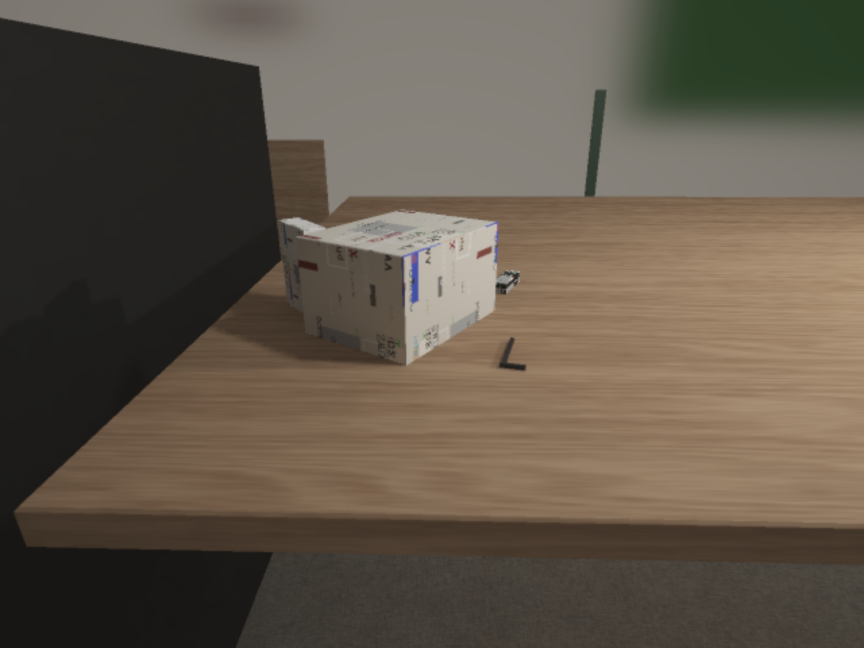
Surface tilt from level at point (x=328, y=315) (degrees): 90
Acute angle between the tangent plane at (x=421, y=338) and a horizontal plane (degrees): 90
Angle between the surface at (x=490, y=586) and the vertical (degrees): 90
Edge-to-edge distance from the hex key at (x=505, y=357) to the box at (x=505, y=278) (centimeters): 13
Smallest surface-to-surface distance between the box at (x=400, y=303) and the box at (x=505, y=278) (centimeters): 5
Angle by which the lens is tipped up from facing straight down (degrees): 67
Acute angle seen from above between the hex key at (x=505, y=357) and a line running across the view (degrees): 74
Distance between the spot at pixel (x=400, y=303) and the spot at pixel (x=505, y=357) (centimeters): 11
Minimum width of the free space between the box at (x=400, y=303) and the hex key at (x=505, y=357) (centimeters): 5
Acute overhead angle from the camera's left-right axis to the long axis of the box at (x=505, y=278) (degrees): 64
